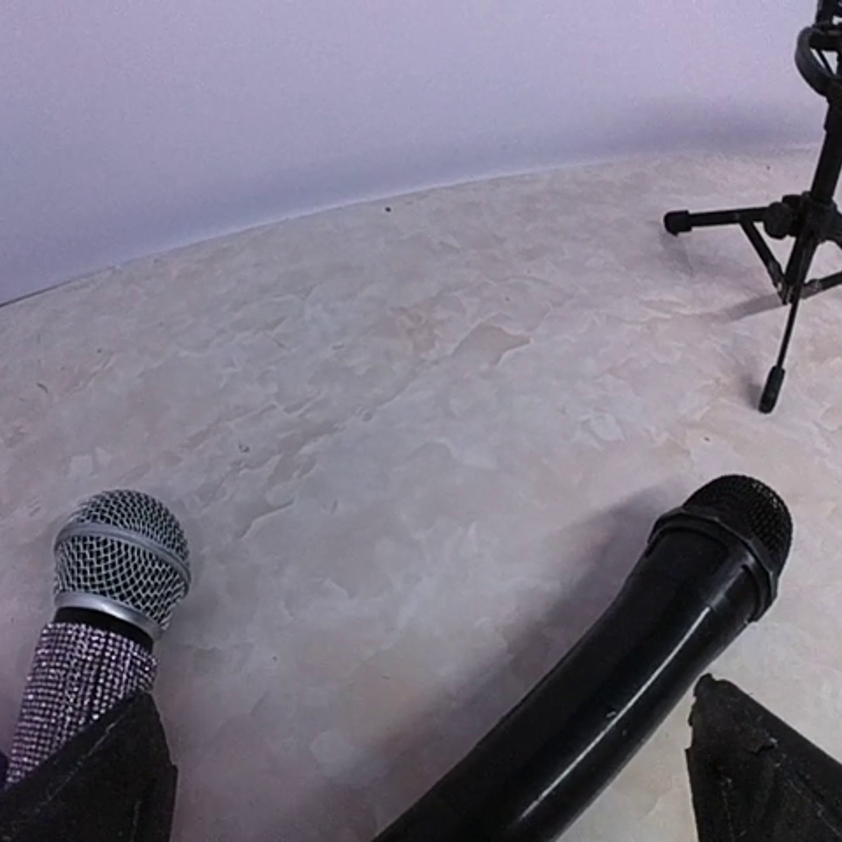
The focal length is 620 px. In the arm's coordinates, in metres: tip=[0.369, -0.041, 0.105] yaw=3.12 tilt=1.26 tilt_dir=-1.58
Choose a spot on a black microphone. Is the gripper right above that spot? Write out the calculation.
Black microphone: pixel (702, 583)
Spot straight below the gripper: (436, 803)
Gap right in the picture ≈ 0.082 m
Gap up in the picture ≈ 0.054 m
Picture right, in the arm's axes = (cos(yaw), sin(yaw)) = (cos(3.12), sin(3.12)) = (-1.000, 0.022)
Picture up, in the arm's axes = (-sin(yaw), cos(yaw)) = (-0.022, -1.000)
Move = gap right × picture right + gap up × picture up = 0.082 × (-1.000, 0.022) + 0.054 × (-0.022, -1.000) = (-0.083, -0.052) m
Target = tip + move = (0.369, -0.041) + (-0.083, -0.052) = (0.286, -0.093) m
Distance to move = √((-0.083)² + (-0.052)²) = 0.098 m
Lined up (within 0.02 m)? 0.098 ≥ 0.02, so no
